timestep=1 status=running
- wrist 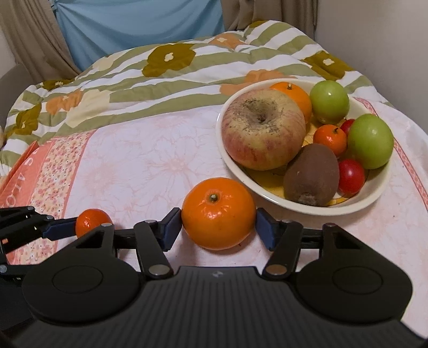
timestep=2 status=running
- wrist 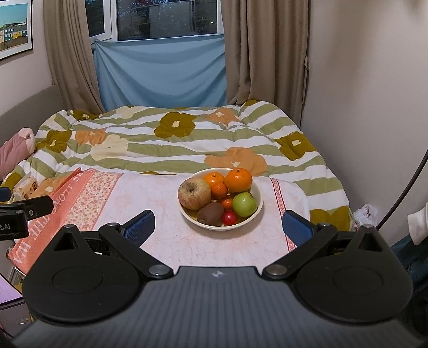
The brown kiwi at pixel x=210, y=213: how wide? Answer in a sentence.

From the image, the width of the brown kiwi at pixel x=210, y=213 is estimated at 5.2 cm.

